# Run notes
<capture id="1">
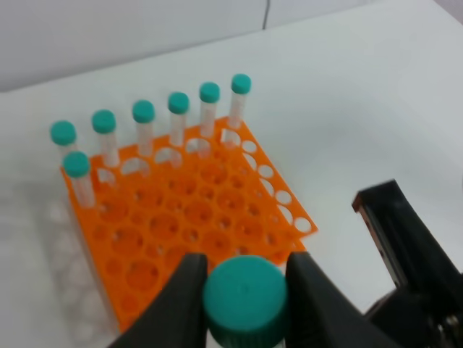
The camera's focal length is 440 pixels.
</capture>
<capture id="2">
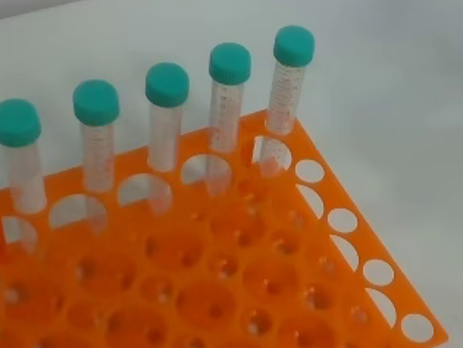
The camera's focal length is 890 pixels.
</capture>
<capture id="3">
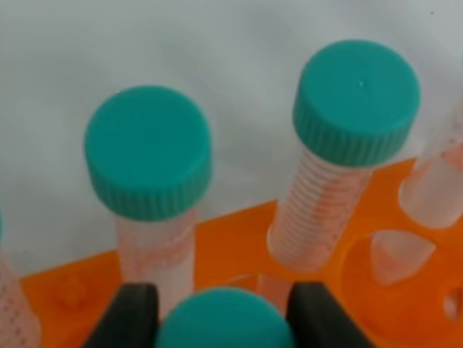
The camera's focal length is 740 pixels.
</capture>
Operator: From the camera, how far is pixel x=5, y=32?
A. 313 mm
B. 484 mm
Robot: A. 313 mm
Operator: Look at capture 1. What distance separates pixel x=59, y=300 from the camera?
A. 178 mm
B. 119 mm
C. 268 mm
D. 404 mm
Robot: D. 404 mm
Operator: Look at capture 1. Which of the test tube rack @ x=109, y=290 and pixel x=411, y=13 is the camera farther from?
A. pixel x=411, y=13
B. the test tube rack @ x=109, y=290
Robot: A. pixel x=411, y=13
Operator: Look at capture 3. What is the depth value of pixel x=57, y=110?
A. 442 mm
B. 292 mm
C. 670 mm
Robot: B. 292 mm
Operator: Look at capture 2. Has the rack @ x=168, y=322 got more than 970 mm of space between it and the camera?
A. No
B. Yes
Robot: A. No
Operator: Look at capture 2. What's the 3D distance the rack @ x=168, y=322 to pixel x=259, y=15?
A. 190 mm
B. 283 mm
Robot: B. 283 mm
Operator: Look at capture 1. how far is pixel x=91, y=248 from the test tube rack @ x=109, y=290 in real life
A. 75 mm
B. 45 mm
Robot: B. 45 mm
